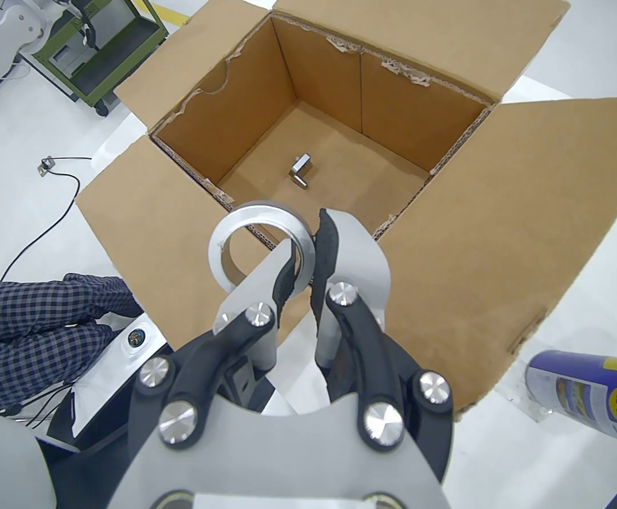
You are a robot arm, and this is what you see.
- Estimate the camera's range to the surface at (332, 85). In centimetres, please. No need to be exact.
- 37 centimeters
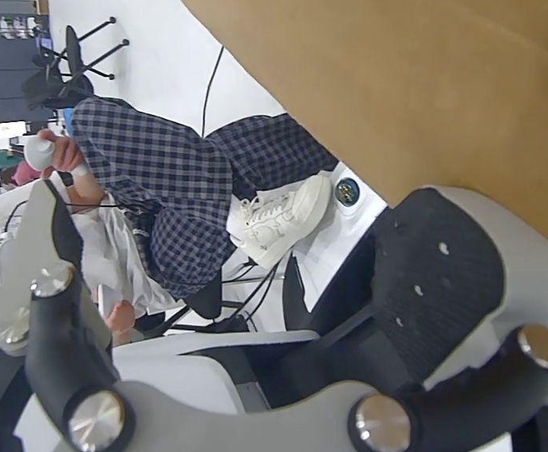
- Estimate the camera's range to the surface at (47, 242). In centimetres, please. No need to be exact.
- 9 centimeters
